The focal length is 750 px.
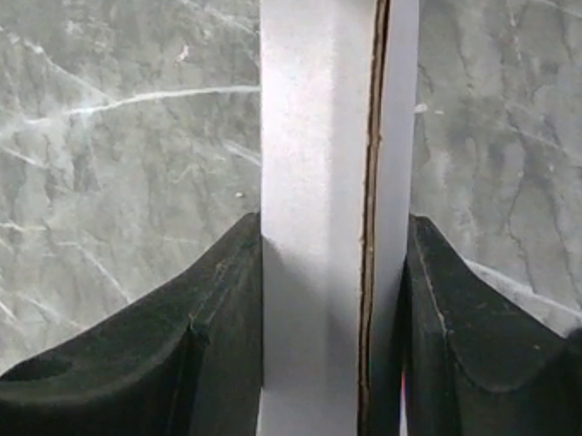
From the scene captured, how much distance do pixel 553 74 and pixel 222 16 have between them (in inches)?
3.89

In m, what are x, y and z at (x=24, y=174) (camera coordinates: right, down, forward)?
(-0.086, -0.015, 0.254)

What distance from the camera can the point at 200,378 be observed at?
8.1 cm

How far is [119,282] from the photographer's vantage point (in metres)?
0.251

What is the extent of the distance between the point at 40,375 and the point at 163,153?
0.546 ft

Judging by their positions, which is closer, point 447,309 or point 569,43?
point 447,309

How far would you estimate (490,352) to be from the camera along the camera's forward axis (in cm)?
7.8

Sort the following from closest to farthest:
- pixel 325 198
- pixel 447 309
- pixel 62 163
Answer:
pixel 447 309 → pixel 325 198 → pixel 62 163

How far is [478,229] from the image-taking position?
213 millimetres

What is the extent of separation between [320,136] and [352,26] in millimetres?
18

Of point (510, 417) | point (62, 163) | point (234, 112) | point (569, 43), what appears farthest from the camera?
point (62, 163)

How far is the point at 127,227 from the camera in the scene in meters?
0.246

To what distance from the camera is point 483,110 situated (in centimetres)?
20.5

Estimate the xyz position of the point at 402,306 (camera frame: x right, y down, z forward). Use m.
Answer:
(0.018, 0.014, 0.121)

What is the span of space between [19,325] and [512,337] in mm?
217

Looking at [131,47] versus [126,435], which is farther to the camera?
[131,47]

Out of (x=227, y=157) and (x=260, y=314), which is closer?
(x=260, y=314)

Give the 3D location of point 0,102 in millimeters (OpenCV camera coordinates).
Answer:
(-94, -38, 251)

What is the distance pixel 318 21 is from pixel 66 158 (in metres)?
0.157

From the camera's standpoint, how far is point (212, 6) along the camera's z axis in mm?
223

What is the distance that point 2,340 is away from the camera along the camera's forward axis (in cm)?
26.9

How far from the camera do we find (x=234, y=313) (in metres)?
0.101

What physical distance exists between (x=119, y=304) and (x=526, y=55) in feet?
0.494
